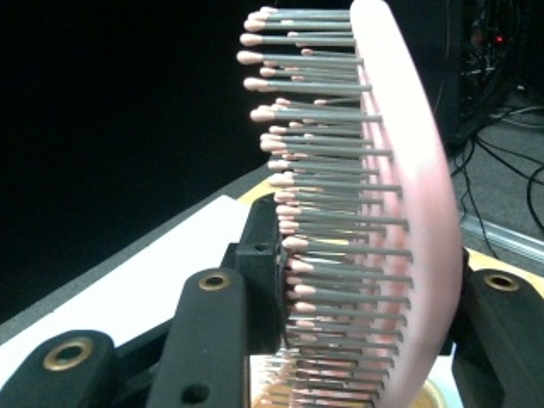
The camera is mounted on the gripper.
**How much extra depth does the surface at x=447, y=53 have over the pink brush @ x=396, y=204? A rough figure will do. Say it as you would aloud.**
forty-six inches

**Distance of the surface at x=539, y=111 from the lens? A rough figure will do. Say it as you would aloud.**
sixty-one inches

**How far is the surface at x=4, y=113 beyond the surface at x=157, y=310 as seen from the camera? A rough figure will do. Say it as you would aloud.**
twenty-three inches

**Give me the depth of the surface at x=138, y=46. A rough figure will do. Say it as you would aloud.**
forty-four inches

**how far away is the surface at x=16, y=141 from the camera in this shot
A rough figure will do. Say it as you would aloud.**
forty inches

